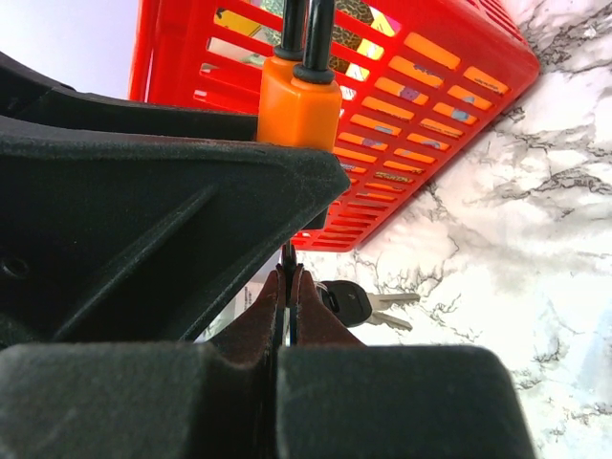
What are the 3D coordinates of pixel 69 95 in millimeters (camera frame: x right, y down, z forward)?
(-77, -44, 119)

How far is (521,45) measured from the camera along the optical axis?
0.23m

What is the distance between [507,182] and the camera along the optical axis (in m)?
0.26

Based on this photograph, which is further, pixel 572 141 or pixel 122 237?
pixel 572 141

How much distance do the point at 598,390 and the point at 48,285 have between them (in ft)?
0.78

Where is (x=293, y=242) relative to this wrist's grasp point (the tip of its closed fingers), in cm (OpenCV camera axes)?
(-1.0, -0.8, 23.7)

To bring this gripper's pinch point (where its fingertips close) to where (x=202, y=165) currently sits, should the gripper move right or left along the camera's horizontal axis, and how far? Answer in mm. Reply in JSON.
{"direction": "left", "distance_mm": 19}

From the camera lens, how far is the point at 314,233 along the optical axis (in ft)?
1.23

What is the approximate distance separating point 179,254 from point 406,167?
248 mm

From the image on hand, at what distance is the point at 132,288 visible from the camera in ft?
0.30

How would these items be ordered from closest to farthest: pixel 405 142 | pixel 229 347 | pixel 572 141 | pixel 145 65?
pixel 229 347
pixel 145 65
pixel 572 141
pixel 405 142

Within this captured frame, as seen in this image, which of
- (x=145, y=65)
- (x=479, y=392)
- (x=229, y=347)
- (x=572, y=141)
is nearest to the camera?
(x=479, y=392)

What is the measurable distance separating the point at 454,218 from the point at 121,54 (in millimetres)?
534

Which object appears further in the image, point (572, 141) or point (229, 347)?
point (572, 141)

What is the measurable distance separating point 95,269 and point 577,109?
26.6cm

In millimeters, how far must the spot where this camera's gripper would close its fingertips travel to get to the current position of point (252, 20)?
129

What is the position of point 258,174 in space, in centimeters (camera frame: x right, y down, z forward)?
(-1.3, -1.4, 9.5)

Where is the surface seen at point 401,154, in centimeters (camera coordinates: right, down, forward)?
(7.2, -6.0, 29.0)

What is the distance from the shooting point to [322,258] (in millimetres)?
506

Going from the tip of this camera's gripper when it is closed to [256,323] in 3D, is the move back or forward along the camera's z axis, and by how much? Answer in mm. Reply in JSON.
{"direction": "back", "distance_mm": 57}

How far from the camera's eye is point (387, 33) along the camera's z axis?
0.679ft

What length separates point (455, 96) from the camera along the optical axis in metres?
0.25

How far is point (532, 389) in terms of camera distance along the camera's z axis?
0.22 metres

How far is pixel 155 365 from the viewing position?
33 mm

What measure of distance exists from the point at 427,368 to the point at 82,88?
2.138ft

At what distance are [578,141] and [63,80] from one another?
2.038ft
